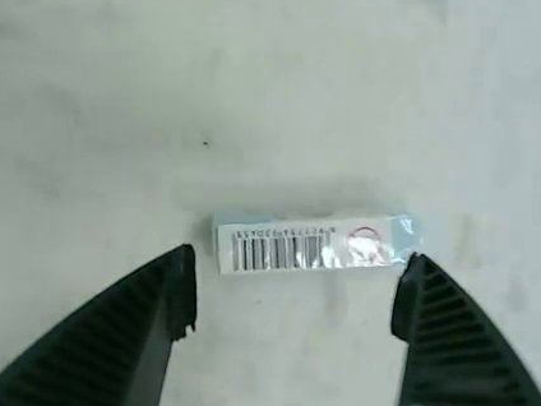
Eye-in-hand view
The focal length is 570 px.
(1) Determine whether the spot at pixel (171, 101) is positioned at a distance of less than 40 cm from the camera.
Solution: yes
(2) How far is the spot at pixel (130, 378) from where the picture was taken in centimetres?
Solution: 9.5 cm
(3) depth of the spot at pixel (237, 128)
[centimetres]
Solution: 19.5 cm
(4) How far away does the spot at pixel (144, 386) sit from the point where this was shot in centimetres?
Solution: 10.1 cm
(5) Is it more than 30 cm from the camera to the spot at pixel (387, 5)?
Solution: no
